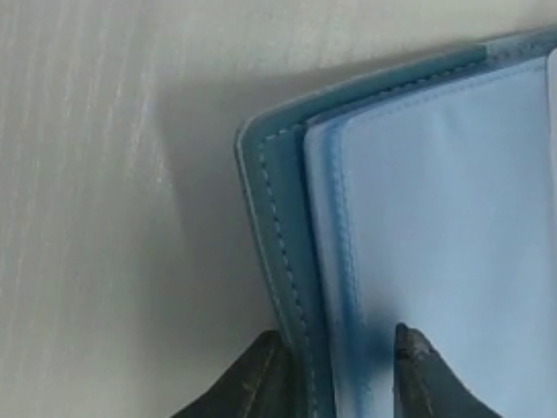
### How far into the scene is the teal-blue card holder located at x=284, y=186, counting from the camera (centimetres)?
13.6cm.

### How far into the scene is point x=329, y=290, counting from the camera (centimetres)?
14.0cm.

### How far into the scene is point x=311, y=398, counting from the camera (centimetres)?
14.4cm.

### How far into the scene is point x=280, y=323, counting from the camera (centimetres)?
14.2cm.

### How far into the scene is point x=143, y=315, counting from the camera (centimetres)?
14.0cm.

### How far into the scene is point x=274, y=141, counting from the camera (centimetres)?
13.4cm.

